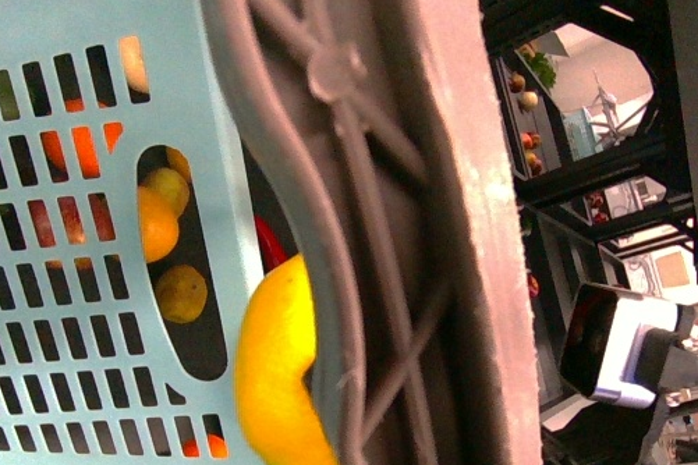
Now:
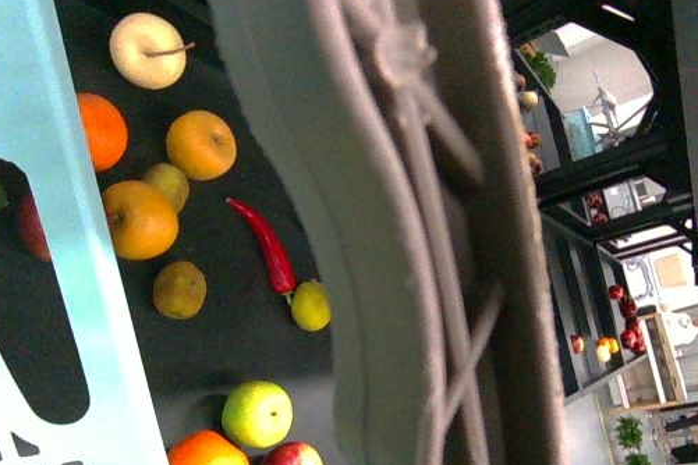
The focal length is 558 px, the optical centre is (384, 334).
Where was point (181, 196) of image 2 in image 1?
[181, 201]
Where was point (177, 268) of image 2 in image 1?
[178, 271]
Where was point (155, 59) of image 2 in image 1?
hidden
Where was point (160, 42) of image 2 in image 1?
hidden
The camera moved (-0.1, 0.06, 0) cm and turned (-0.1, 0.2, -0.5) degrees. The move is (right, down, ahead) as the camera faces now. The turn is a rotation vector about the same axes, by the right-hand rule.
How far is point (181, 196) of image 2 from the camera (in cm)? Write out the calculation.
In image 1: (181, 201)
Lens distortion: small
Corrected for the turn = (181, 201) rotated by (0.1, -0.2, 0.5) degrees = (180, 198)
Disparity in y = 198 - 196 = 2 px, too small to triangulate
Estimated depth: about 61.7 cm
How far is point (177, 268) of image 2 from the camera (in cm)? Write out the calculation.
In image 1: (178, 271)
Lens distortion: small
Corrected for the turn = (178, 271) rotated by (0.1, -0.2, 0.5) degrees = (176, 268)
Disparity in x = 176 - 177 = -1 px, too small to triangulate
Estimated depth: about 58.6 cm
